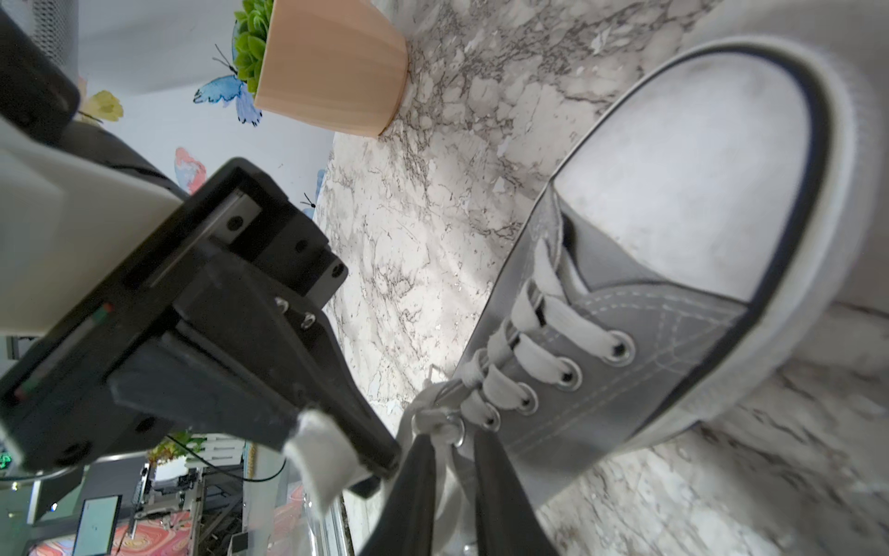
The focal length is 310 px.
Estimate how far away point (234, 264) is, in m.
0.09
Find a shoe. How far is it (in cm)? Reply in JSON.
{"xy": [683, 255], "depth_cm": 7.6}
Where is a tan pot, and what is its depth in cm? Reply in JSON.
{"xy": [334, 62], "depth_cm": 27.6}
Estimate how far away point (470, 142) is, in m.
0.22
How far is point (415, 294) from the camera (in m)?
0.26
